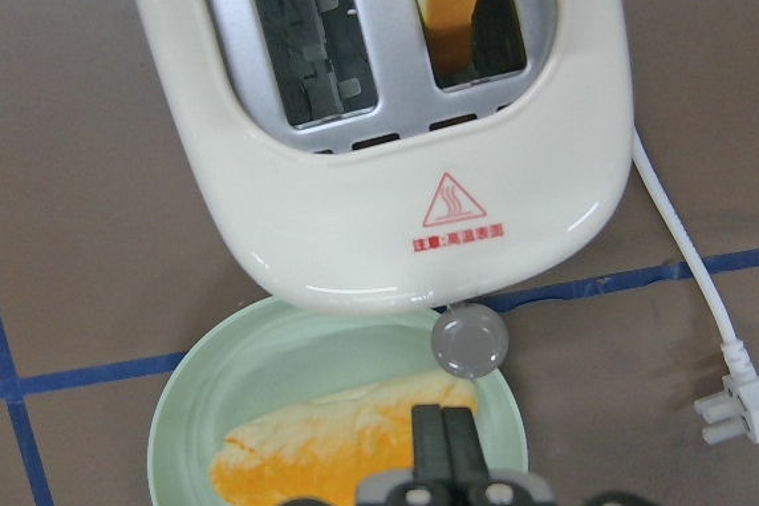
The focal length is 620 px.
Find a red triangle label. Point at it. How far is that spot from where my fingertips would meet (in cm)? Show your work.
Where the fingertips would meet: at (441, 445), depth: about 16.0 cm
Red triangle label: at (453, 205), depth: about 16.7 cm
Forward = object depth - fingertip depth = 16.7 - 16.0 = 0.7 cm
Right of the fingertips: about 0.4 cm
Down from the fingertips: about -6.3 cm
Distance = sqrt(forward^2 + right^2 + down^2) = sqrt(0.7^2 + 0.4^2 + (-6.3)^2) = 6.4 cm
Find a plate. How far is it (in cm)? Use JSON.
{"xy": [274, 355], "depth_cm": 32.8}
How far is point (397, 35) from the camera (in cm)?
16.4
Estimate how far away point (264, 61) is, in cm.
16.5
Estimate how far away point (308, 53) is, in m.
0.199
